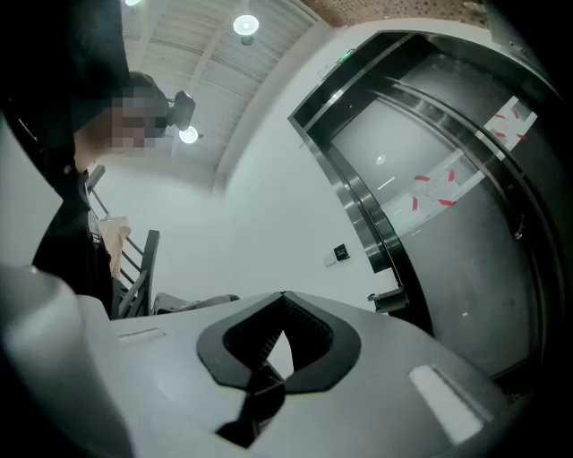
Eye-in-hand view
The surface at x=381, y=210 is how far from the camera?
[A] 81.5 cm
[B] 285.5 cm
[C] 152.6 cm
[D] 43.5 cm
[A] 81.5 cm
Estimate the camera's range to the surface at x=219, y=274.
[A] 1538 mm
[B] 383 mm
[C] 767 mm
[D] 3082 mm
[D] 3082 mm
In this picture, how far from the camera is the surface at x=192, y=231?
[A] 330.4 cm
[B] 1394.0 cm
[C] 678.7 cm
[A] 330.4 cm
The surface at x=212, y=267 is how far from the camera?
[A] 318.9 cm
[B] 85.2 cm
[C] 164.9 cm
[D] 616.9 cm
[A] 318.9 cm
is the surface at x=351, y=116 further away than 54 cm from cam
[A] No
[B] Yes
[B] Yes
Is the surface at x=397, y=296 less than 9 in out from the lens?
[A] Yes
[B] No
[B] No
